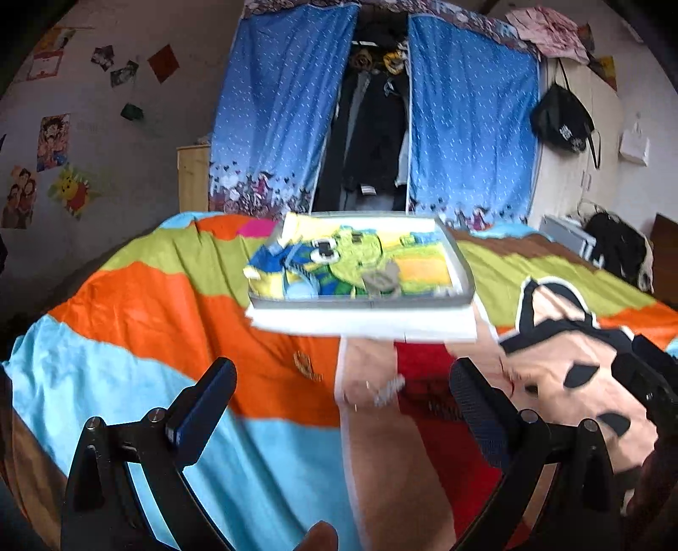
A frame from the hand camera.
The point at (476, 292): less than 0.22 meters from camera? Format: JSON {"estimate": false}
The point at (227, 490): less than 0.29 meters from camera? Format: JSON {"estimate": true}
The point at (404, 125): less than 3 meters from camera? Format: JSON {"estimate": true}
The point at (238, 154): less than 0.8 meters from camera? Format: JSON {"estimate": false}
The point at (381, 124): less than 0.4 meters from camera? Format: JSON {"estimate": false}
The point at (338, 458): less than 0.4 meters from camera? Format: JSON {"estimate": true}
